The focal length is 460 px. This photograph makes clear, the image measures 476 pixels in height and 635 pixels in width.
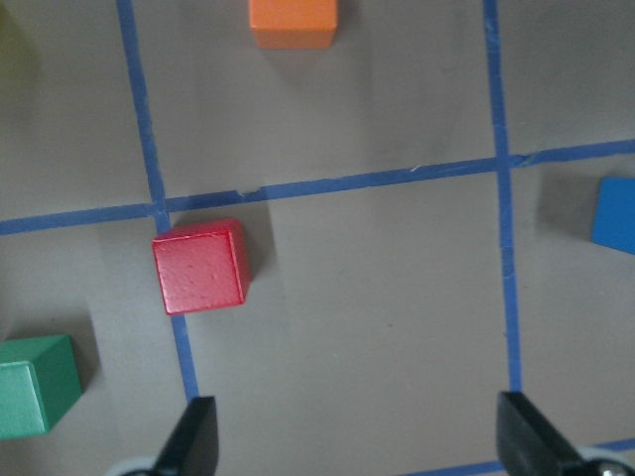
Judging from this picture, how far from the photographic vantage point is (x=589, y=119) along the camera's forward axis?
327 mm

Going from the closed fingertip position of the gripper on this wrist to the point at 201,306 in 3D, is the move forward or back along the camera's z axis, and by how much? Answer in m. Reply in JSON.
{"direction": "forward", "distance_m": 0.120}

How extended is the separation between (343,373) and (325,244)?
0.329 ft

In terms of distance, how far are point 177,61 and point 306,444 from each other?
294 millimetres

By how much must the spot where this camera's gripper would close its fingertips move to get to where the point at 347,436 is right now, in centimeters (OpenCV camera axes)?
(0.8, 9.7, 19.6)

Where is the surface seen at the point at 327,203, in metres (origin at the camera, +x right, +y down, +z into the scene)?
(0.003, -0.022, 0.325)

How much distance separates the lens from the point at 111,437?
13.50 inches

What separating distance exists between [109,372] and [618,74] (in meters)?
0.42

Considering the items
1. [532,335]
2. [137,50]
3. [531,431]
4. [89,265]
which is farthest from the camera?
[532,335]

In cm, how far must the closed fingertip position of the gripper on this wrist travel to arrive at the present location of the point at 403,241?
18.8

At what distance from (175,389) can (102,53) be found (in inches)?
9.45

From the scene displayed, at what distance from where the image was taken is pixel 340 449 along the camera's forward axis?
356 millimetres

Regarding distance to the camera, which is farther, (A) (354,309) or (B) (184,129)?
(A) (354,309)

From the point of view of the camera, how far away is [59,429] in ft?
1.11

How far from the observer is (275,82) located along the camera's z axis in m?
0.31

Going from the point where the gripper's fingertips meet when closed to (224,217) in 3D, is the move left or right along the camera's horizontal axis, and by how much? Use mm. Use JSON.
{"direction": "left", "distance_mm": 80}

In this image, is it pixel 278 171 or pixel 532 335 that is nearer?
pixel 278 171

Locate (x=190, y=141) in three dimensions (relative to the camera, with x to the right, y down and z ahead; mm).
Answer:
(-90, -64, 312)

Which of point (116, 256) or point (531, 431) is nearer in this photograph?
point (531, 431)

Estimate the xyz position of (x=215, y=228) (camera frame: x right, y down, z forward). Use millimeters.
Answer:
(-67, -4, 284)

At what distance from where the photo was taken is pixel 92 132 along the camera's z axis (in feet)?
1.01

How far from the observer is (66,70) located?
11.81 inches

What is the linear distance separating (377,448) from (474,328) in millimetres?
121

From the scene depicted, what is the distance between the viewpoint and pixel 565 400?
36.2 centimetres

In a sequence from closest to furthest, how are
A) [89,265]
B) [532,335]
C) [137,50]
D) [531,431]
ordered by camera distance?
1. [531,431]
2. [137,50]
3. [89,265]
4. [532,335]

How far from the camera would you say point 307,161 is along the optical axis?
12.57 inches

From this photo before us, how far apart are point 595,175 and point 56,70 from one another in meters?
0.38
